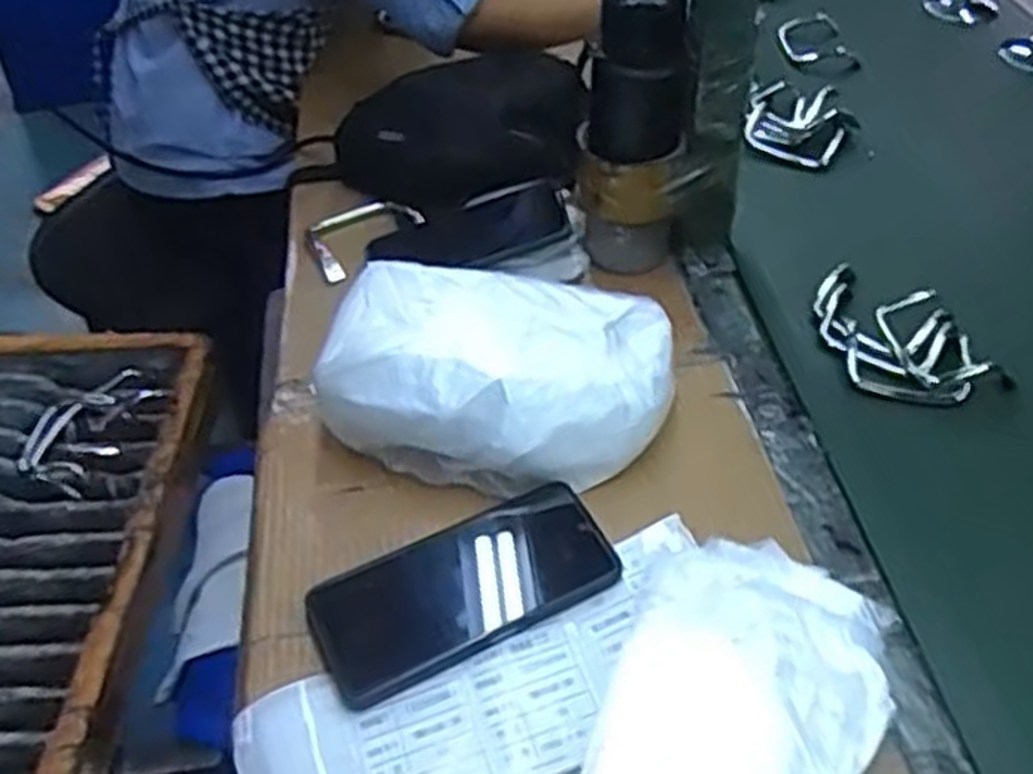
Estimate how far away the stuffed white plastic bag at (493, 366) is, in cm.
65.6
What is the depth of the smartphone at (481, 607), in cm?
57.6
